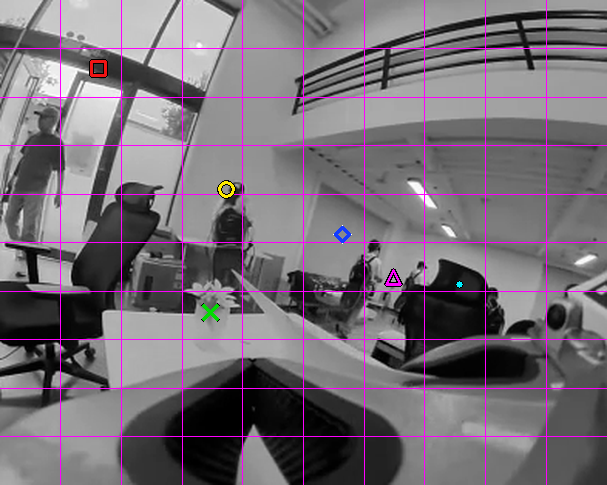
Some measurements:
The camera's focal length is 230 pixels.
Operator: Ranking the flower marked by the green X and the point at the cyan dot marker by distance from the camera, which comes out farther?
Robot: The point at the cyan dot marker
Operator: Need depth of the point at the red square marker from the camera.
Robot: 162 centimetres
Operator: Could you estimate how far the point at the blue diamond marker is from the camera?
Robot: 469 centimetres
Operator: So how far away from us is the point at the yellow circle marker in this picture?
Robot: 291 centimetres
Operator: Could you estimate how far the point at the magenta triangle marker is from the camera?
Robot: 558 centimetres
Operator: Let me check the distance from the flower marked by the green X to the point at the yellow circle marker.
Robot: 272 centimetres
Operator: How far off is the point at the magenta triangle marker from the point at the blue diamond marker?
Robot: 191 centimetres
